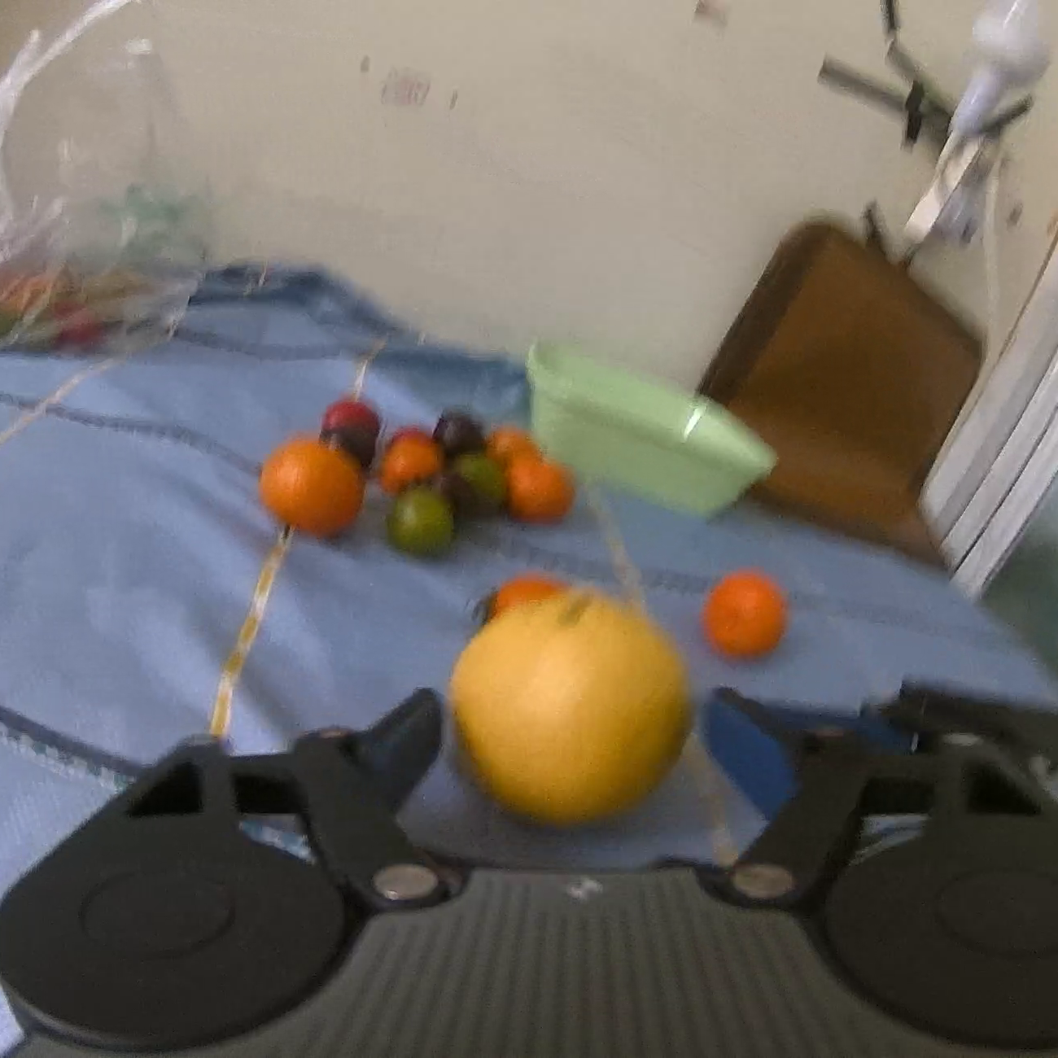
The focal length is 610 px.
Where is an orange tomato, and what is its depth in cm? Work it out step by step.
Location: (539, 487)
Edges: (508, 489), (574, 489)
Span in pixels = 574 - 508 = 66 px
Real span ≈ 3.3 cm
Distance from the camera = focal length · real span / span in pixels = 610 · 3.3 / 66 = 30.5 cm
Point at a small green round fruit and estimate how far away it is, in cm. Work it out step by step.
Location: (421, 526)
Edges: (420, 487), (420, 556)
Span in pixels = 556 - 487 = 69 px
Real span ≈ 2.7 cm
Distance from the camera = focal length · real span / span in pixels = 610 · 2.7 / 69 = 23.9 cm
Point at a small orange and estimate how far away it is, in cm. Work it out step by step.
Location: (747, 615)
Edges: (714, 647), (776, 585)
Span in pixels = √((776 - 714)² + (647 - 585)²) = 88 px
Real span ≈ 3.8 cm
Distance from the camera = focal length · real span / span in pixels = 610 · 3.8 / 88 = 26.3 cm
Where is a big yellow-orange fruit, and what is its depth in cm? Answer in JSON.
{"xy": [570, 706], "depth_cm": 12.8}
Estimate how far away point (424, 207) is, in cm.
41.0
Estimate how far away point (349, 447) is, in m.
0.26
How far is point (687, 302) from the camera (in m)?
0.51
